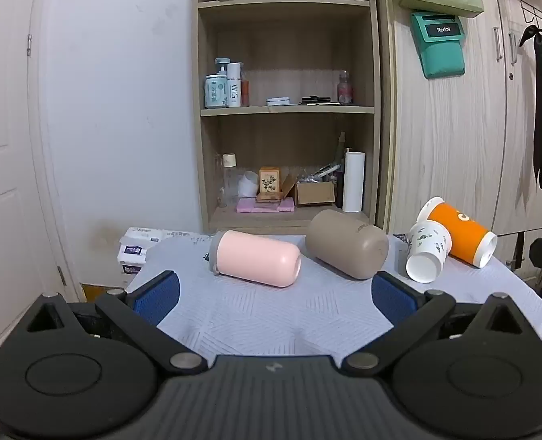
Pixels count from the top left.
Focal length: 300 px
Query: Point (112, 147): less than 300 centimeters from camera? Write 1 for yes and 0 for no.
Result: 1
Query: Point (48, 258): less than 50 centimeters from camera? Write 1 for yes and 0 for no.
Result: 0
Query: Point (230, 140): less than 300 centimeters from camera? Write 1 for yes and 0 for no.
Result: 1
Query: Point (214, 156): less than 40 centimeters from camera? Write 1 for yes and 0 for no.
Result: 0
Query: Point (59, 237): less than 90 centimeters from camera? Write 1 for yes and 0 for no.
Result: 0
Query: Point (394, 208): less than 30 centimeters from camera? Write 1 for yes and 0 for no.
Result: 0
